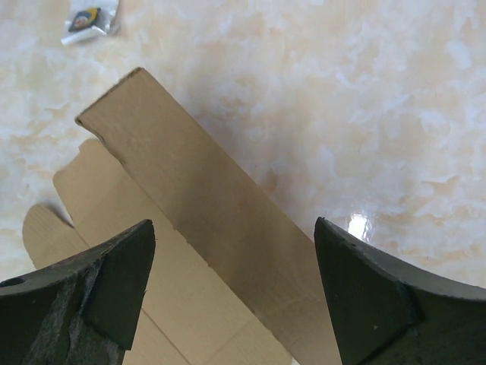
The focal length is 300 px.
From the camera's view, the little plastic packet is located, with respect to the hand, on the left.
Left/right direction to push the cardboard @ column 252, row 279 to the little plastic packet: left.
the depth move for the little plastic packet to reach the cardboard @ column 252, row 279, relative to the camera, is closer
